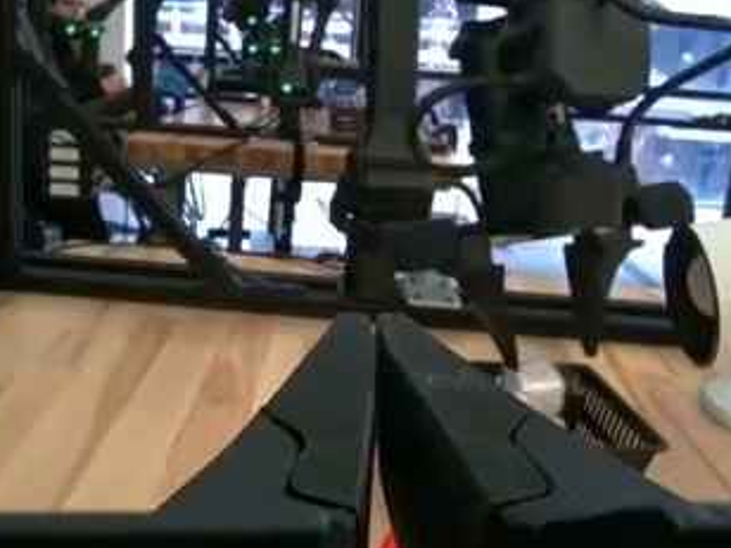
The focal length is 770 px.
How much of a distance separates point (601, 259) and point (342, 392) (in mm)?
425

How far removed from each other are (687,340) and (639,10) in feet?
0.99

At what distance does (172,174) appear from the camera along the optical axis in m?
1.70

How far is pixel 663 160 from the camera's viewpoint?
4341mm

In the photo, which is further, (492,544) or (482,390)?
(482,390)

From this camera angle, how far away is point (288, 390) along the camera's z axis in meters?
0.08

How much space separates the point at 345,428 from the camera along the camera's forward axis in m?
0.07

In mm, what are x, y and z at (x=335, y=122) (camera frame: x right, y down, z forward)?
(-70, -343, 1728)

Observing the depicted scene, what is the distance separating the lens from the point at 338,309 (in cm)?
73.1

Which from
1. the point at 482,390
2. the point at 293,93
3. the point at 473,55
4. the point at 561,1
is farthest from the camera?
the point at 293,93

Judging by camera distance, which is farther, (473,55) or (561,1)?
(473,55)

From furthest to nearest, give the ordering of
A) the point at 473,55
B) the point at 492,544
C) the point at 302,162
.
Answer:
1. the point at 302,162
2. the point at 473,55
3. the point at 492,544

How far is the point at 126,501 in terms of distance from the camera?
0.43 m

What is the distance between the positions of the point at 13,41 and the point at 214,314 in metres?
0.31

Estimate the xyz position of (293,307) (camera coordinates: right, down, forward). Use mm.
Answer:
(-70, 30, 730)

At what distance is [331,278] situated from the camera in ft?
2.61

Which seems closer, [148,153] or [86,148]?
[86,148]

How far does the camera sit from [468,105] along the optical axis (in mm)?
484

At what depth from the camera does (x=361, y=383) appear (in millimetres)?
84

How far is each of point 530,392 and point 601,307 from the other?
0.246 ft

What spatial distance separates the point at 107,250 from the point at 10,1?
28.1 cm

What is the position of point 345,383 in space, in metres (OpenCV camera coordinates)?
(-0.002, 0.011, 0.083)
